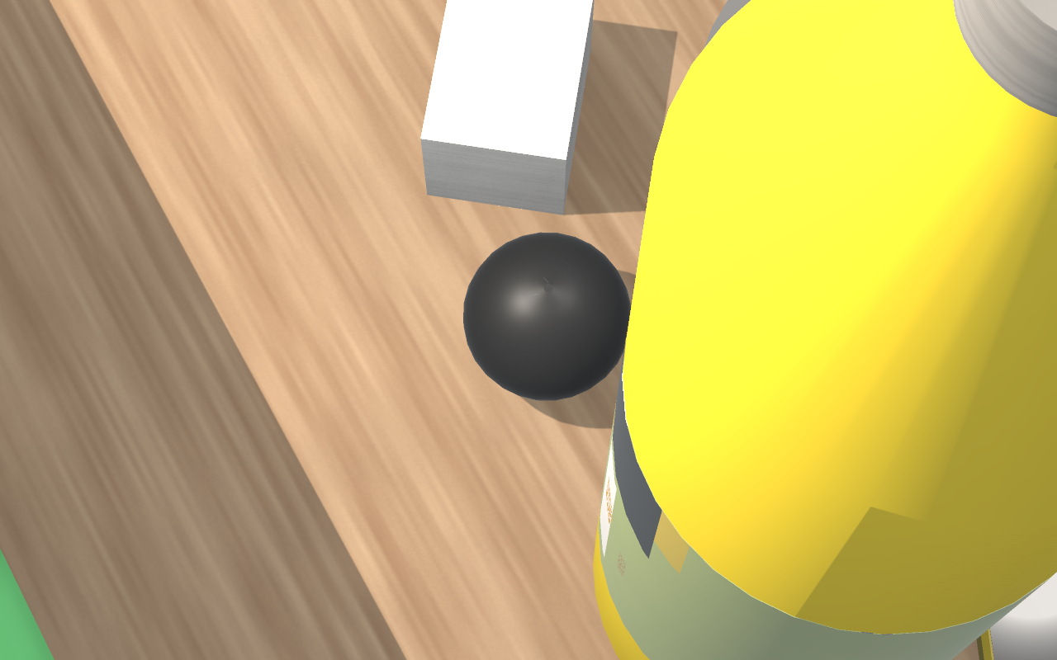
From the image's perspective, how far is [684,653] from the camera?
1.359 ft

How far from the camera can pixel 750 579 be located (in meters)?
0.330

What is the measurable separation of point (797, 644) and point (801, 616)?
2.3 cm

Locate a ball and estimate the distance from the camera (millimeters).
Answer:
[547, 316], 475 millimeters

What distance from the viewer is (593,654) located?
49.0 centimetres

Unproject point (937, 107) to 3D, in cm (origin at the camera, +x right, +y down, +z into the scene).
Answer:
(4.6, -2.5, 22.6)

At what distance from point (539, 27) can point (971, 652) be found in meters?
0.187

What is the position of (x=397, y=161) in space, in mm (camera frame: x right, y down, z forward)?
(-35, -45, 532)

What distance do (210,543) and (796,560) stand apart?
0.750 feet

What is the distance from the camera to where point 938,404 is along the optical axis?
0.817 feet

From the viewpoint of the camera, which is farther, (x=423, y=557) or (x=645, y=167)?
(x=645, y=167)

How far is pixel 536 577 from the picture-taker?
49.6 cm

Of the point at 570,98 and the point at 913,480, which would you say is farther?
the point at 570,98

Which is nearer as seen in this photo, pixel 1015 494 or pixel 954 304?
pixel 954 304

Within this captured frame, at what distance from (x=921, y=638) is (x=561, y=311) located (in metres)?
0.156

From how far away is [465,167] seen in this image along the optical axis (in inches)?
19.99

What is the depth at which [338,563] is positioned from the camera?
0.497 meters

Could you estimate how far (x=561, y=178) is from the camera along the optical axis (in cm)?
50.4
